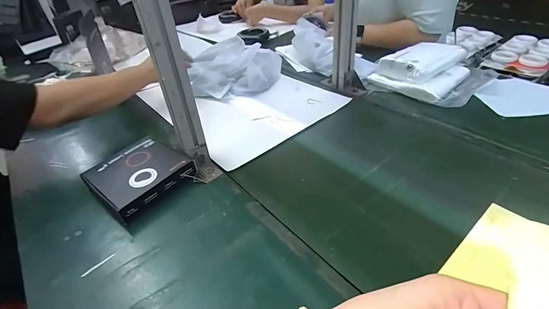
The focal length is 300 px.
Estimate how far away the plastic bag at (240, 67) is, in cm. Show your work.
Edges: (187, 71), (281, 62)
Actual size ~ 29.7 cm
Apparent size = sqrt((281 - 187)**2 + (71 - 62)**2) = 94 px
Depth = focal length * actual size / apparent size = 300 * 29.7 / 94 = 94.8 cm
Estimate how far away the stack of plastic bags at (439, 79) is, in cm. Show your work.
Edges: (365, 83), (498, 74)
Actual size ~ 34.4 cm
Apparent size = sqrt((498 - 365)**2 + (83 - 74)**2) = 133 px
Depth = focal length * actual size / apparent size = 300 * 34.4 / 133 = 77.6 cm
